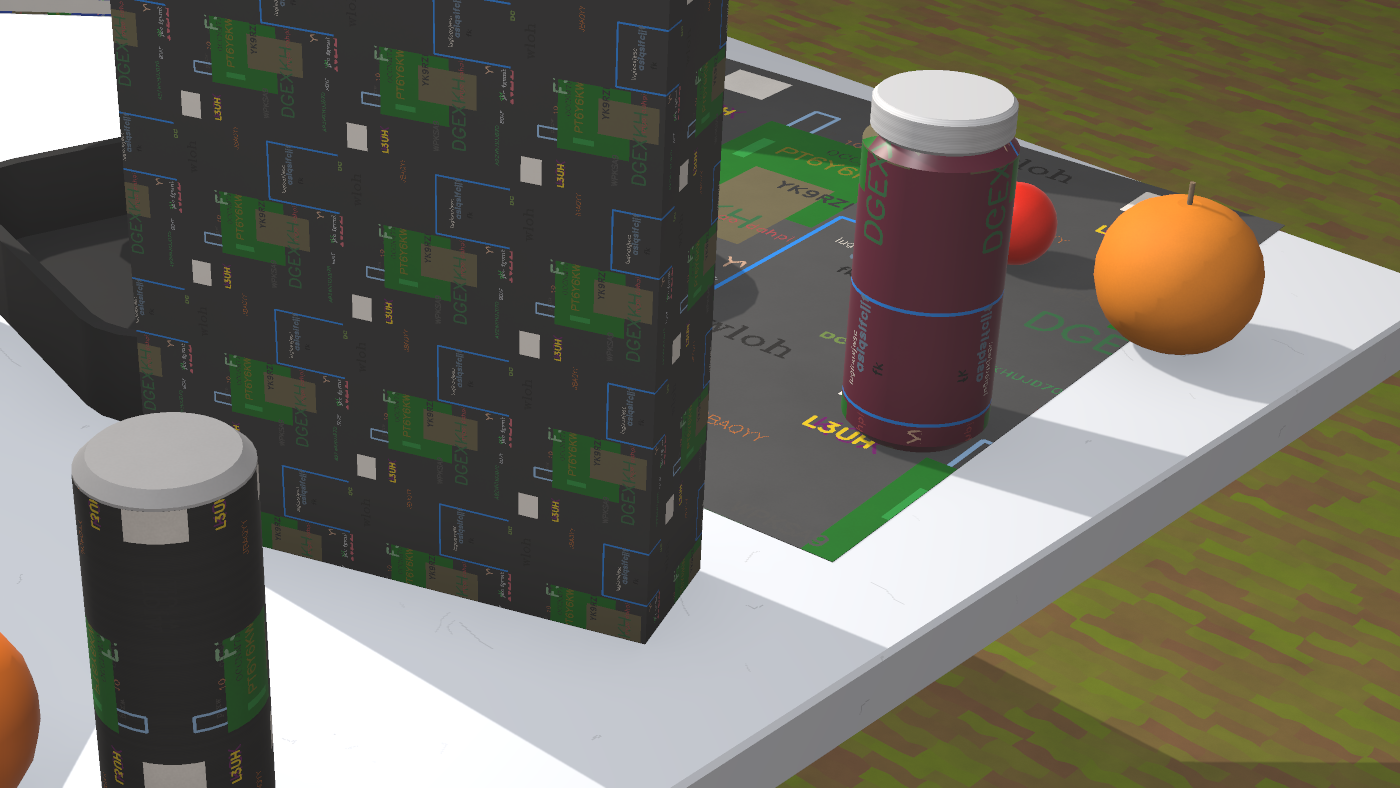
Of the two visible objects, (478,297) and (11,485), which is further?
(11,485)

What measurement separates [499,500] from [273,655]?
96mm

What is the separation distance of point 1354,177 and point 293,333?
7.333ft

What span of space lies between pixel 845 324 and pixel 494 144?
1.089 feet

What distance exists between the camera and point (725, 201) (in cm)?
119.2

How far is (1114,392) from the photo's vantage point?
1.030 meters

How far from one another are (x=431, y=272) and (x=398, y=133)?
0.164ft

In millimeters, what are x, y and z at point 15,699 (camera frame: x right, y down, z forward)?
(-208, 93, 721)

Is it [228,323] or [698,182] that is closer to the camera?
[698,182]

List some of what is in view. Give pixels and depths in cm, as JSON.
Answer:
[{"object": "jar", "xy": [930, 259], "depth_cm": 92.8}]

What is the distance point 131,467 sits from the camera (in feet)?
2.226

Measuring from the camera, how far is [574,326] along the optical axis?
2.614 feet

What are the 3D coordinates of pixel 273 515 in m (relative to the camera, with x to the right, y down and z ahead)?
(-0.159, 0.045, 0.883)

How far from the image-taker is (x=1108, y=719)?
186.4 centimetres

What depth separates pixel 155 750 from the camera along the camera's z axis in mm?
707

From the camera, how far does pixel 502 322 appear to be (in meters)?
0.807

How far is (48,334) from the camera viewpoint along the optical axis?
1.000 m

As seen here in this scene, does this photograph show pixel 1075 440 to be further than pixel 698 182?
Yes
